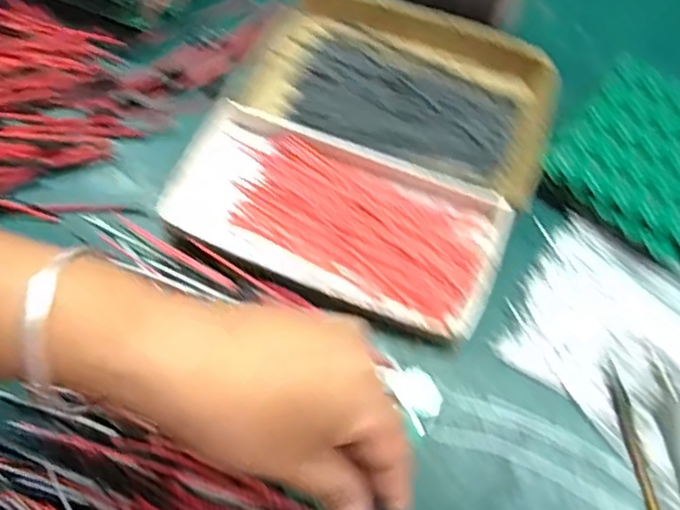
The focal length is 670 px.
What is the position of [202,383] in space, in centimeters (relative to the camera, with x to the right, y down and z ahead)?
(-4.5, 4.3, 22.1)

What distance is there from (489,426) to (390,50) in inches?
10.32

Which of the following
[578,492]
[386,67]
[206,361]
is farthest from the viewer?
[386,67]

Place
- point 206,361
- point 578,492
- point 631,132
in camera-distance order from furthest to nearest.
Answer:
point 631,132 → point 578,492 → point 206,361

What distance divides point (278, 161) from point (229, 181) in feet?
0.110

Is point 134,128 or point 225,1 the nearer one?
point 134,128

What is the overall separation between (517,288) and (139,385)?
0.243 m

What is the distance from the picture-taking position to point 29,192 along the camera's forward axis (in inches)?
16.50

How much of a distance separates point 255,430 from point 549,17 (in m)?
0.382

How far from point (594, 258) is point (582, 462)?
0.406ft

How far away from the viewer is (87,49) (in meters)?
0.458

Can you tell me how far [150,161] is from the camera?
1.420 ft

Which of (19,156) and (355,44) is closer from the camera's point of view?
(19,156)

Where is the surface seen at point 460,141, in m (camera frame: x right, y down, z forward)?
(0.078, -0.073, 0.428)

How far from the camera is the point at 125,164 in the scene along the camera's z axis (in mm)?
430

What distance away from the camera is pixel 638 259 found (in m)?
0.406

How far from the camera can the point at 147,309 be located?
0.751ft

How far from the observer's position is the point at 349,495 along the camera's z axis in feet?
0.856

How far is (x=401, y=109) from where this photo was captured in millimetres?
443

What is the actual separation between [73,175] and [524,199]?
28.1 centimetres

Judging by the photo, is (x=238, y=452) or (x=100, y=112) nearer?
(x=238, y=452)

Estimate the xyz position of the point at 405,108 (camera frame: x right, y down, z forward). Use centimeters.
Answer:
(4.4, -9.7, 44.3)

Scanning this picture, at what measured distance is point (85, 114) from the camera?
1.446ft
